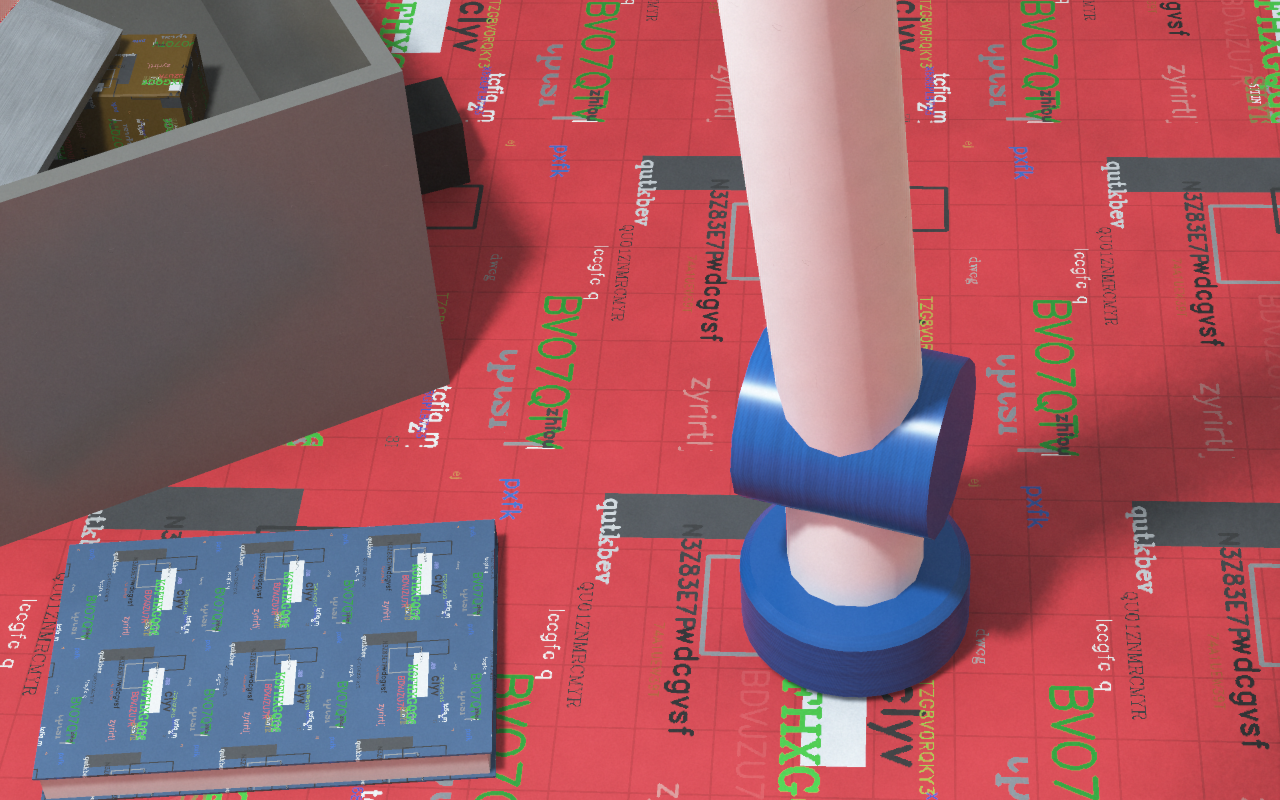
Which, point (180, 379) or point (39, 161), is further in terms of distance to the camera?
point (39, 161)

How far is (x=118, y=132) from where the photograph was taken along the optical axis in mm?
1262

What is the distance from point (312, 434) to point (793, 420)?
0.893 feet

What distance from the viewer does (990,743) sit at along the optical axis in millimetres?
1009

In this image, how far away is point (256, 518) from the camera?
3.645ft

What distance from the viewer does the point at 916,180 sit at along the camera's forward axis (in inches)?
48.63

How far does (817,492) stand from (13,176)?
43.5 cm

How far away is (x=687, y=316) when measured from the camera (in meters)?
1.181

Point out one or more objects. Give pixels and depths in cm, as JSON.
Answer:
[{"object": "book", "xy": [273, 662], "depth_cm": 103.6}]

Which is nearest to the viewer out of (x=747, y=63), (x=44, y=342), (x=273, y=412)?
(x=747, y=63)

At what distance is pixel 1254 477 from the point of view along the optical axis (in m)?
1.095

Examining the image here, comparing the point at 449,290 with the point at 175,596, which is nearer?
the point at 175,596

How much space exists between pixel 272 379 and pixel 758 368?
0.245 meters

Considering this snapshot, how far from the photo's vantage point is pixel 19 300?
1.031 m

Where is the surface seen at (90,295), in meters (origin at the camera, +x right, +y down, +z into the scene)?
(-0.212, -0.040, 1.044)

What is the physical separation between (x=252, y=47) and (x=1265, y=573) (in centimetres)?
52.9

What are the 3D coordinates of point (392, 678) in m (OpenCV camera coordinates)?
(-0.094, 0.106, 1.027)

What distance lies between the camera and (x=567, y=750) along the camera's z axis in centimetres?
101.8
